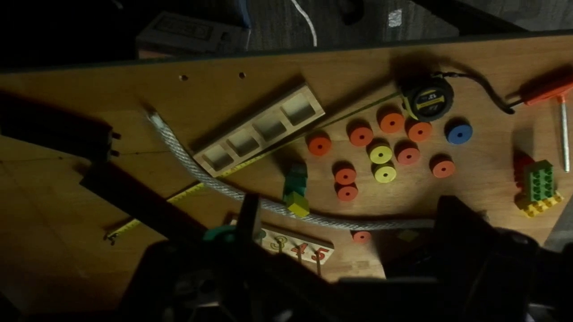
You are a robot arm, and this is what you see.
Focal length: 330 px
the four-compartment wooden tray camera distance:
499 mm
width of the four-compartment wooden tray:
56 mm
